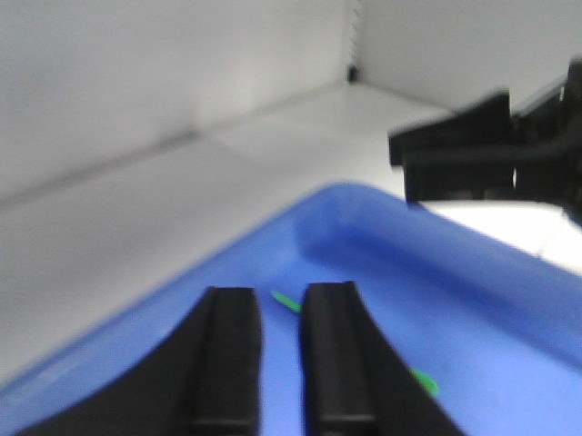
* **camera range to the green spoon near <288, 302> (centimetres):** 31
* **point <562, 57> depth from viewpoint (centimetres):** 51
* **point-to-point distance point <202, 262>–the green spoon near <288, 302> (centimetres):** 7
